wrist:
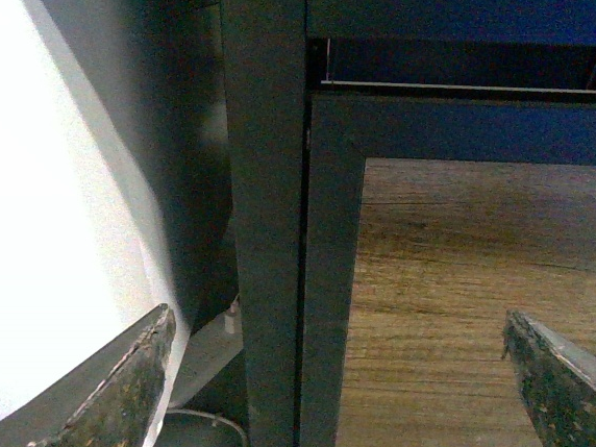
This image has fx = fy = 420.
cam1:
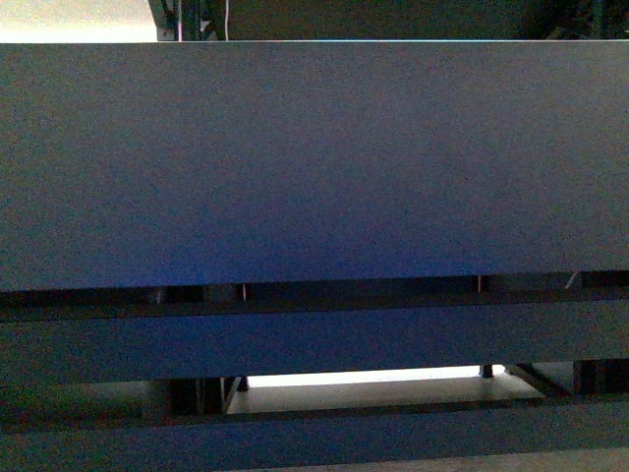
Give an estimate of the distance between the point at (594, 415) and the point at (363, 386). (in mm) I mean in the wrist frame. 248 millimeters
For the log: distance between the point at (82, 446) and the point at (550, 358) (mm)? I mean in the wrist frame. 87 millimeters
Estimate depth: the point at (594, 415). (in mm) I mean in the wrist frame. 71 millimeters
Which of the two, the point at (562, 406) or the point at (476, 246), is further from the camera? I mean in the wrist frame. The point at (476, 246)
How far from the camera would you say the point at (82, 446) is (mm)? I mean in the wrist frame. 65 millimeters
